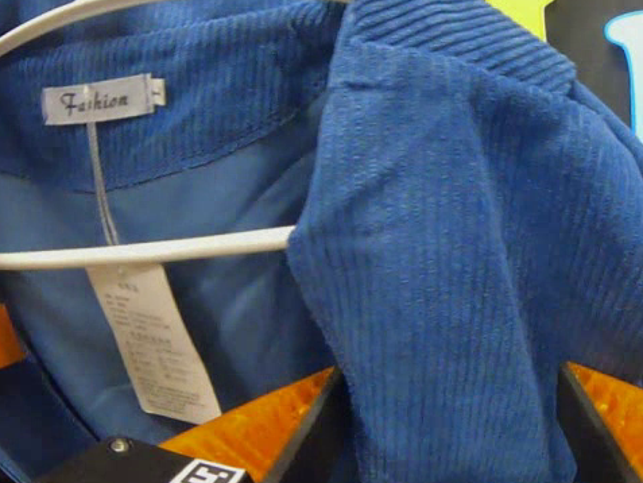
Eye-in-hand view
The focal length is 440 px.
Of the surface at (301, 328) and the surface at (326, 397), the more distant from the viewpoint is the surface at (301, 328).
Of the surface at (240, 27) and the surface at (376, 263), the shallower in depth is the surface at (376, 263).
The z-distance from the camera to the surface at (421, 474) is 121 mm.
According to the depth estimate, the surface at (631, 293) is 103 mm from the camera.
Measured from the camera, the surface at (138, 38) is 131 mm away.
